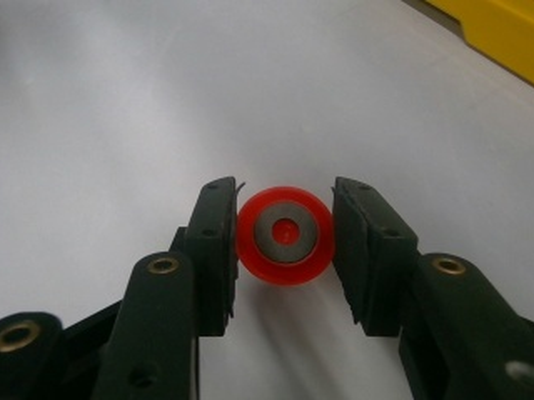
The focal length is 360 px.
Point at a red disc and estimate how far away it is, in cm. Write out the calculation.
Location: (272, 270)
Edge pixels: (286, 187), (286, 284)
Apparent span = 284 - 187 = 97 px
Physical span: about 2.4 cm
Depth = focal length * physical span / apparent span = 360 * 2.4 / 97 = 8.9 cm
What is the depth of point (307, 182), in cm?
14.4
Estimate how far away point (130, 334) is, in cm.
5.2
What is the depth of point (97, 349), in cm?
6.4
